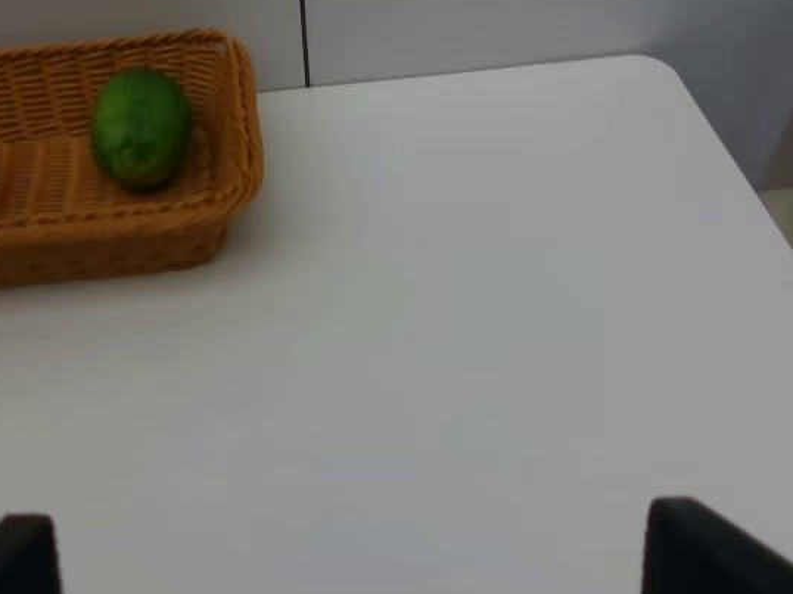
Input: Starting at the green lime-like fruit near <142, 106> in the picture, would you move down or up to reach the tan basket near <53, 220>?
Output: down
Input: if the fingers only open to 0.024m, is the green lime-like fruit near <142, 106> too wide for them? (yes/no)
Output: yes
